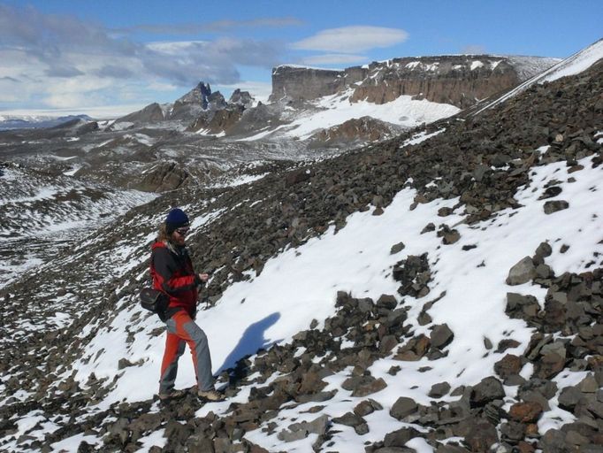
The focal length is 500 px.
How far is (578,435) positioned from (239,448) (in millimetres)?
3483

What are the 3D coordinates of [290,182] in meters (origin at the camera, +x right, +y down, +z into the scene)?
(-0.48, -1.88, 21.36)

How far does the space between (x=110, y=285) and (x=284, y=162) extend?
5336 centimetres

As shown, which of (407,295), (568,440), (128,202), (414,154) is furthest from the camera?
(128,202)

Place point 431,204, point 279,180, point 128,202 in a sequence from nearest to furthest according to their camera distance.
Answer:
1. point 431,204
2. point 279,180
3. point 128,202

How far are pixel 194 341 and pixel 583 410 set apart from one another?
532 centimetres

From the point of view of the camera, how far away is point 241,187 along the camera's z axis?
3544 cm

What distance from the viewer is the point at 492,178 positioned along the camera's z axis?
33.9 feet

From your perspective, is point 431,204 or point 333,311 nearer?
point 333,311

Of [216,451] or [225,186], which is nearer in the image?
[216,451]

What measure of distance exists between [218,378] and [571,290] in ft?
18.7

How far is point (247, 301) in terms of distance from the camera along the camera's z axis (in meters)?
11.0

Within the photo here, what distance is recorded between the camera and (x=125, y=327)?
13078mm

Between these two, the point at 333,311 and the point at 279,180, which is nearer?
the point at 333,311

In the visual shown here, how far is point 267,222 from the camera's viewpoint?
1584 centimetres

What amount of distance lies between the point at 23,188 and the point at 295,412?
2290 inches

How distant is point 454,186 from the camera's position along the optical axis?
11055 millimetres

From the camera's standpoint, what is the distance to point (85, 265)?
88.7 ft

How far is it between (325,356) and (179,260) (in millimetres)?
2794

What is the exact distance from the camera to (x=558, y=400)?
499 centimetres

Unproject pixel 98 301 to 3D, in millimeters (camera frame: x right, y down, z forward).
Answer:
(-8170, 3008, 19969)

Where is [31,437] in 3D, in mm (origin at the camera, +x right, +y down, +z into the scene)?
(-4438, 3465, 8148)

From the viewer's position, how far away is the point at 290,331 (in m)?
9.15
